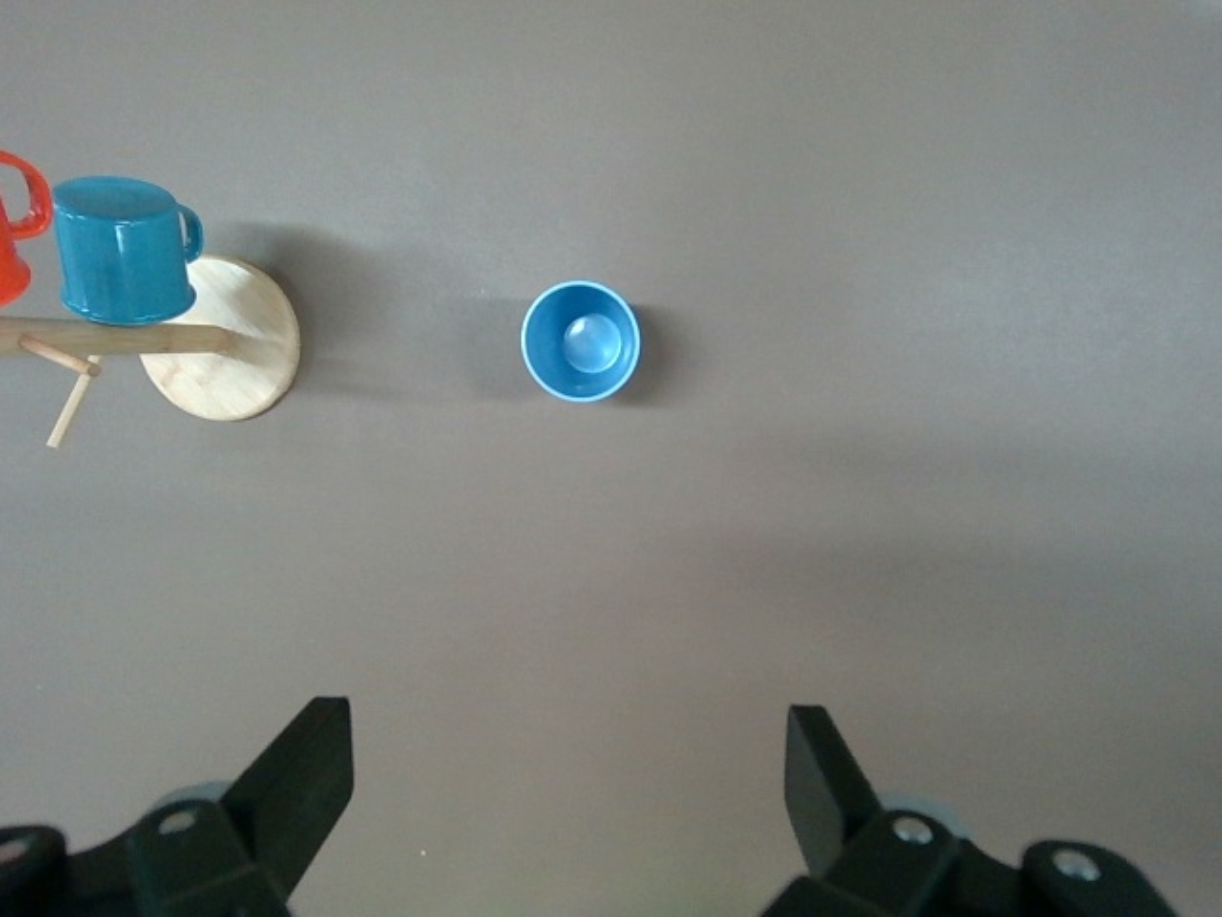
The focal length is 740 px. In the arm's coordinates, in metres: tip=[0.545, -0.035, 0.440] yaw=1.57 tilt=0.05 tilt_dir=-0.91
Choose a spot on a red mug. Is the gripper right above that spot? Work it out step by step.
Red mug: pixel (14, 272)
Going straight down, the gripper lands at: (624, 479)
Error right in the picture ≈ -0.283 m
Error up in the picture ≈ 0.138 m
Picture right, in the arm's axes = (cos(yaw), sin(yaw)) = (cos(1.57), sin(1.57)) = (0.001, 1.000)
Picture up, in the arm's axes = (-sin(yaw), cos(yaw)) = (-1.000, 0.001)
Move = error right × picture right + error up × picture up = -0.283 × (0.001, 1.000) + 0.138 × (-1.000, 0.001) = (-0.138, -0.283) m
Target = tip + move = (0.545, -0.035) + (-0.138, -0.283) = (0.407, -0.318) m
Length of the move = √((-0.138)² + (-0.283)²) = 0.315 m
Lined up (within 0.02 m)? 0.315 ≥ 0.02, so no
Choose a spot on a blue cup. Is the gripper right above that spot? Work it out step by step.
Blue cup: pixel (128, 239)
Going straight down, the gripper lands at: (624, 479)
Error right in the picture ≈ -0.288 m
Error up in the picture ≈ 0.170 m
Picture right, in the arm's axes = (cos(yaw), sin(yaw)) = (cos(1.57), sin(1.57)) = (0.001, 1.000)
Picture up, in the arm's axes = (-sin(yaw), cos(yaw)) = (-1.000, 0.001)
Move = error right × picture right + error up × picture up = -0.288 × (0.001, 1.000) + 0.170 × (-1.000, 0.001) = (-0.170, -0.288) m
Target = tip + move = (0.545, -0.035) + (-0.170, -0.288) = (0.375, -0.323) m
Length of the move = √((-0.170)² + (-0.288)²) = 0.334 m
Lined up (within 0.02 m)? 0.334 ≥ 0.02, so no
